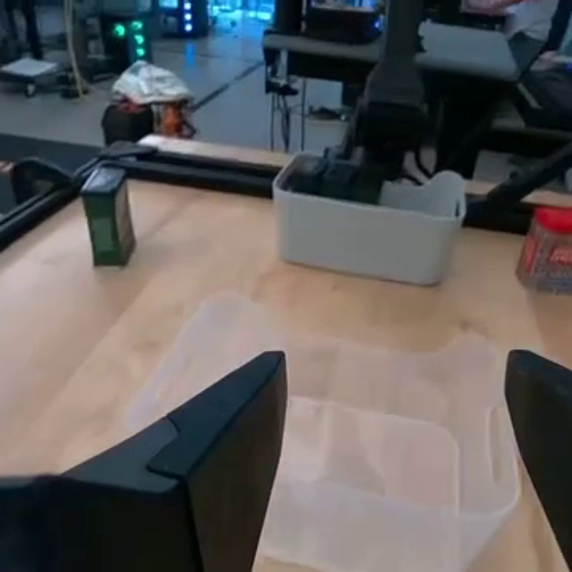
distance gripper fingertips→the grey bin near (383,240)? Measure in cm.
40.8 centimeters
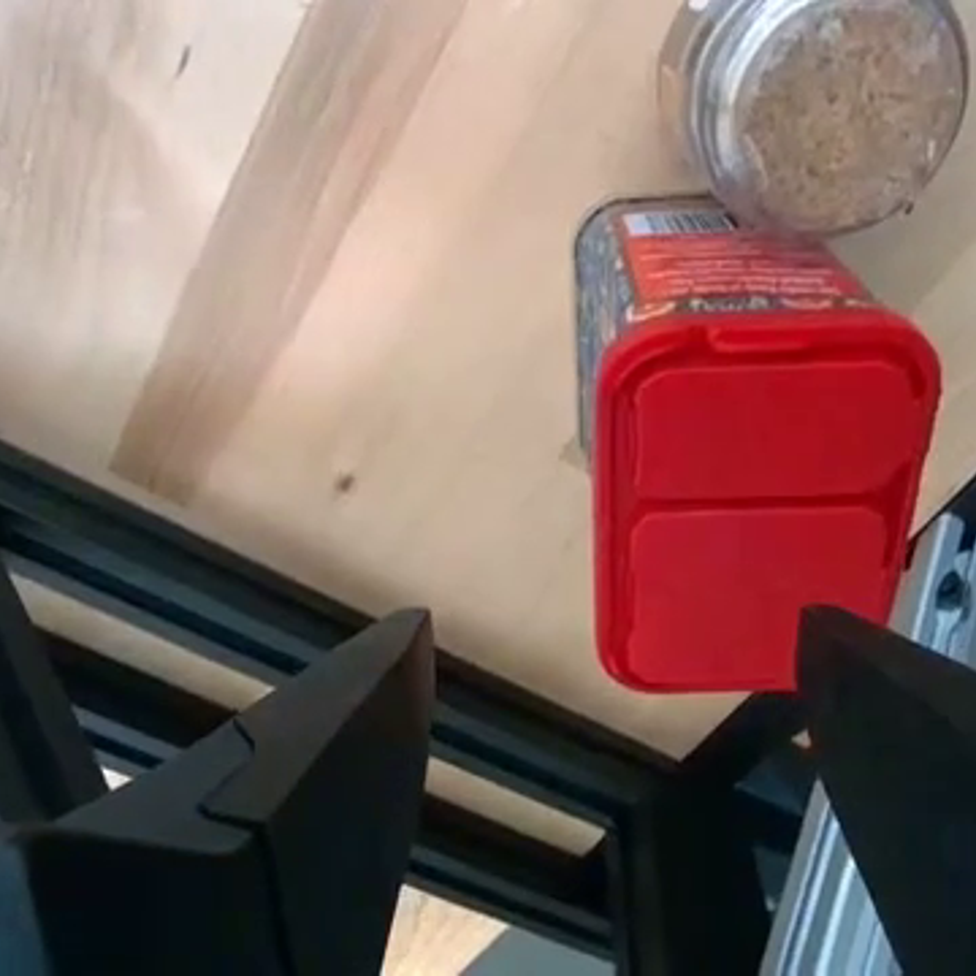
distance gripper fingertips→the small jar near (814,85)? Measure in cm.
8.2 centimeters
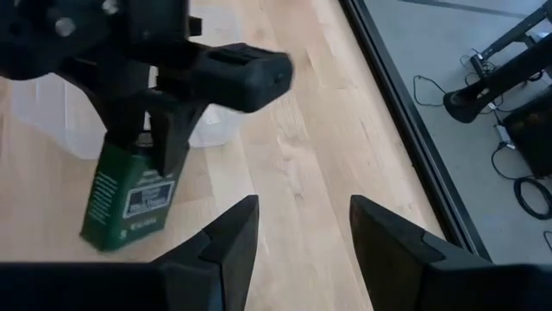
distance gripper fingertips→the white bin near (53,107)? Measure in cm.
31.9 centimeters
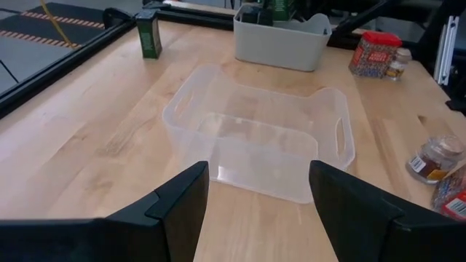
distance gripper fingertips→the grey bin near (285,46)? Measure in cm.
40.9 centimeters
